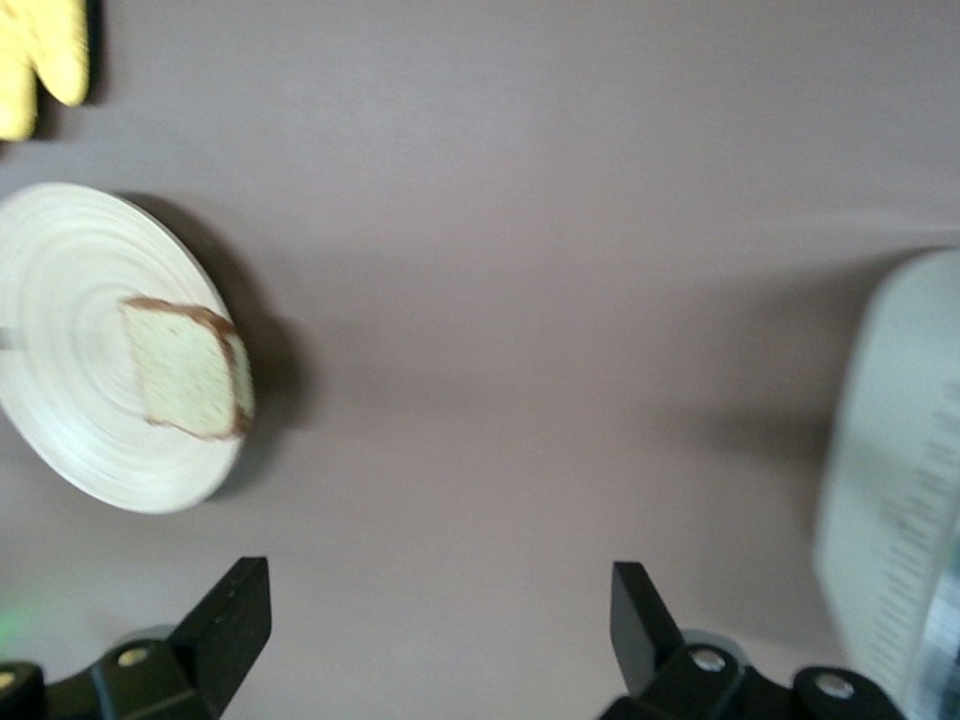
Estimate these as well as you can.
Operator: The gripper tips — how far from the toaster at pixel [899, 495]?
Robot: approx. 23.5 cm
